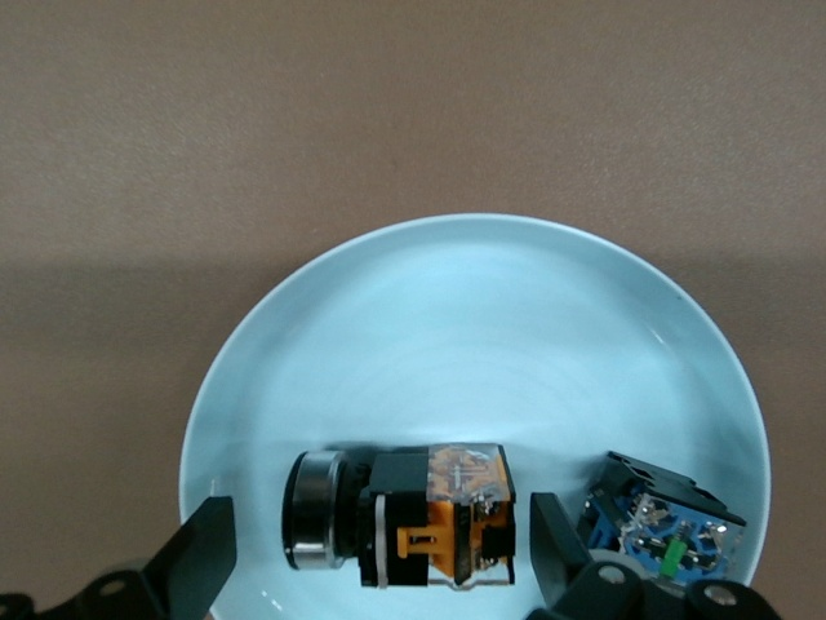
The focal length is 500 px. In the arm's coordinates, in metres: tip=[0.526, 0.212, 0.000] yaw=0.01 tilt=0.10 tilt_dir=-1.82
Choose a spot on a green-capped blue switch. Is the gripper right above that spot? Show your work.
Green-capped blue switch: pixel (660, 541)
Where the gripper would land: (385, 505)
Error right in the picture ≈ 0.083 m
Error up in the picture ≈ -0.003 m
Picture right, in the arm's axes = (cos(yaw), sin(yaw)) = (cos(0.01), sin(0.01)) = (1.000, 0.010)
Picture up, in the arm's axes = (-sin(yaw), cos(yaw)) = (-0.010, 1.000)
Move = error right · picture right + error up · picture up = 0.083 · (1.000, 0.010) + (-0.003) · (-0.010, 1.000) = (0.083, -0.002) m
Target = tip + move = (0.526, 0.212) + (0.083, -0.002) = (0.609, 0.210) m
Distance to move = √(0.083² + (-0.002)²) = 0.083 m
Lined up (within 0.02 m)? 0.083 ≥ 0.02, so no
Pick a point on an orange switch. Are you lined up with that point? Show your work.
Orange switch: pixel (413, 518)
Where the gripper would land: (385, 505)
Error right in the picture ≈ 0.010 m
Error up in the picture ≈ 0.010 m, after correcting for the viewing angle (in raw pixels, the point is below the landing spot)
Picture right, in the arm's axes = (cos(yaw), sin(yaw)) = (cos(0.01), sin(0.01)) = (1.000, 0.010)
Picture up, in the arm's axes = (-sin(yaw), cos(yaw)) = (-0.010, 1.000)
Move = error right · picture right + error up · picture up = 0.010 · (1.000, 0.010) + 0.010 · (-0.010, 1.000) = (0.010, 0.010) m
Target = tip + move = (0.526, 0.212) + (0.010, 0.010) = (0.536, 0.222) m
Distance to move = √(0.010² + 0.010²) = 0.014 m
Lined up (within 0.02 m)? 0.014 < 0.02, so yes
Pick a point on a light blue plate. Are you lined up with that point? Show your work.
Light blue plate: pixel (478, 324)
Where the gripper would land: (385, 505)
Error right in the picture ≈ 0.031 m
Error up in the picture ≈ 0.058 m
Picture right, in the arm's axes = (cos(yaw), sin(yaw)) = (cos(0.01), sin(0.01)) = (1.000, 0.010)
Picture up, in the arm's axes = (-sin(yaw), cos(yaw)) = (-0.010, 1.000)
Move = error right · picture right + error up · picture up = 0.031 · (1.000, 0.010) + 0.058 · (-0.010, 1.000) = (0.030, 0.058) m
Target = tip + move = (0.526, 0.212) + (0.030, 0.058) = (0.556, 0.270) m
Distance to move = √(0.030² + 0.058²) = 0.065 m
Lined up (within 0.02 m)? 0.065 ≥ 0.02, so no
